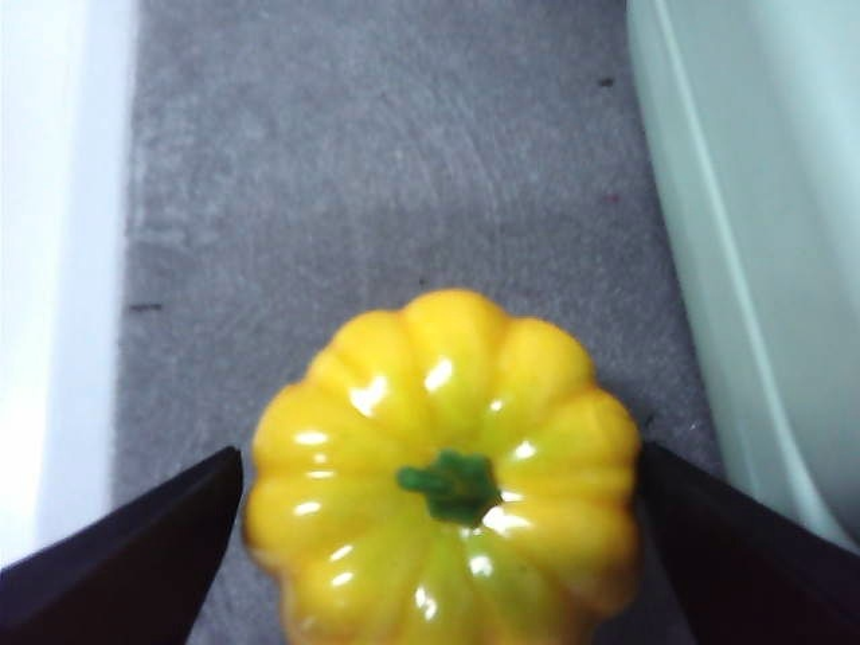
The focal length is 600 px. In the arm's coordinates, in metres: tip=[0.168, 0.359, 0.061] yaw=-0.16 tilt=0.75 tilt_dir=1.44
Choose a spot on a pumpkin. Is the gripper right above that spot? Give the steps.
Pumpkin: at (444, 470)
Going straight down, the gripper lands at: (445, 465)
Offset right in the image ≈ 0.000 m
Offset up in the image ≈ -0.004 m
Image right, in the arm's axes = (cos(yaw), sin(yaw)) = (cos(-0.16), sin(-0.16)) = (0.987, -0.159)
Image up, in the arm's axes = (-sin(yaw), cos(yaw)) = (0.159, 0.987)
Move = offset right × image right + offset up × image up = 0.000 × (0.987, -0.159) + (-0.004) × (0.159, 0.987) = (-0.001, -0.004) m
New position = tip + move = (0.168, 0.359) + (-0.001, -0.004) = (0.167, 0.355) m
Length of the move = √((-0.001)² + (-0.004)²) = 0.004 m
Lined up (within 0.02 m)? 0.004 < 0.02, so yes
